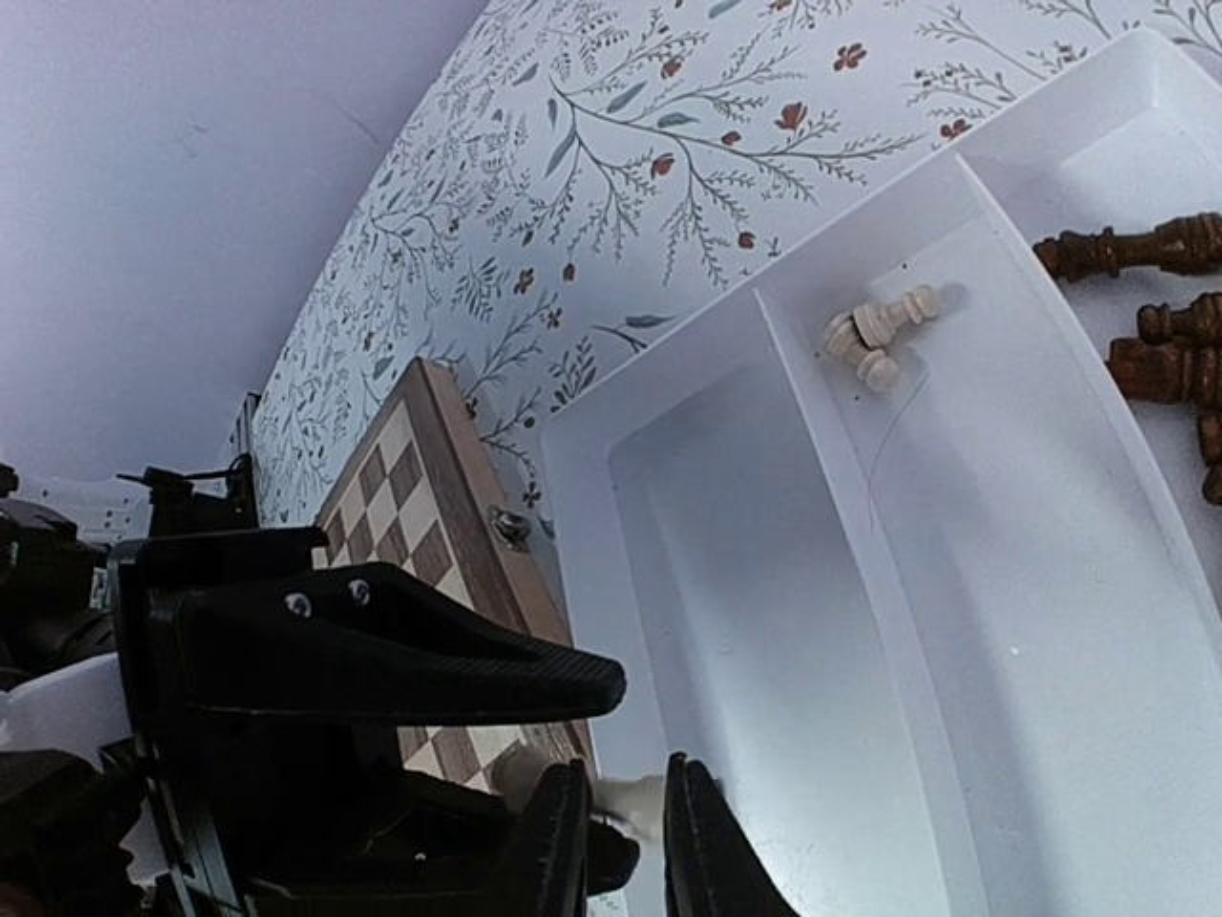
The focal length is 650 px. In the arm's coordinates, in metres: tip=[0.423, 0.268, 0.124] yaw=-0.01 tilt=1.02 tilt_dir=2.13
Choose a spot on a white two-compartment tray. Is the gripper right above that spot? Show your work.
White two-compartment tray: pixel (919, 610)
Spot straight below the gripper: (875, 725)
Gap right in the picture ≈ 0.017 m
Gap up in the picture ≈ 0.033 m
Picture right, in the arm's axes = (cos(yaw), sin(yaw)) = (cos(-0.01), sin(-0.01)) = (1.000, -0.010)
Picture up, in the arm's axes = (-sin(yaw), cos(yaw)) = (0.010, 1.000)
Move = gap right × picture right + gap up × picture up = 0.017 × (1.000, -0.010) + 0.033 × (0.010, 1.000) = (0.017, 0.033) m
Target = tip + move = (0.423, 0.268) + (0.017, 0.033) = (0.440, 0.301) m
Length of the move = √(0.017² + 0.033²) = 0.037 m
Lined up (within 0.02 m)? 0.037 ≥ 0.02, so no
